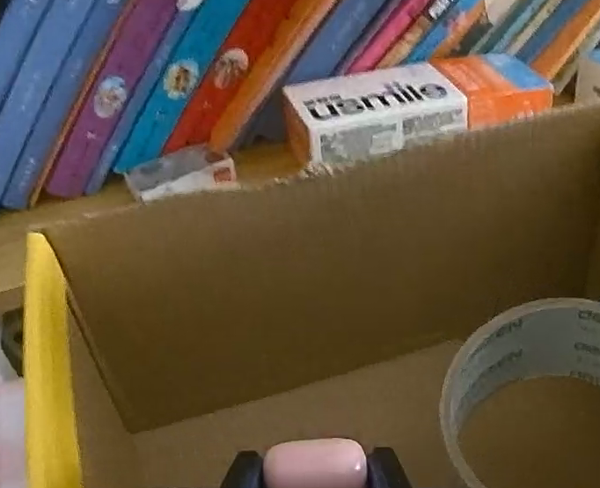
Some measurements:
Q1. Point to the tape roll, then give the depth in metres. It may not be in the frame, in which case answer can't see it.
A1. x=495, y=358, 0.216 meters

Q2. Quick check: how far is the spot at x=314, y=269 from the spot at x=223, y=193?
A2. It comes to 0.051 meters.

Q3. The spot at x=158, y=430 and the spot at x=599, y=17: which is further from the camera?
A3. The spot at x=599, y=17 is further.

